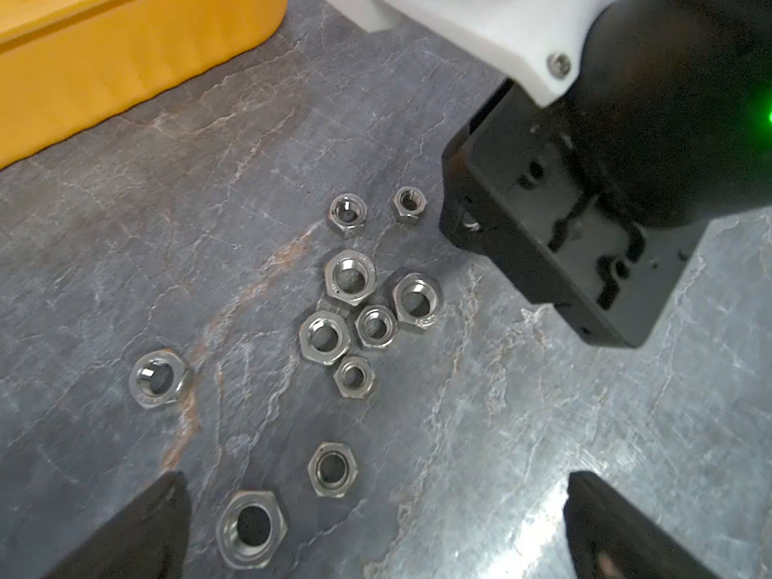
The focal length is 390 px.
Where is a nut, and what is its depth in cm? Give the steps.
Pixel: (250, 525)
Endpoints: (217, 529), (287, 529)
Span in pixels = 287 − 217 = 70 px
True span ≈ 2.7 cm
Distance = focal length × true span ÷ span in pixels = 390 × 2.7 ÷ 70 = 15.0 cm
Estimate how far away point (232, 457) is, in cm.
16.1
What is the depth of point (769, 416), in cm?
19.0
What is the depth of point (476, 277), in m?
0.199
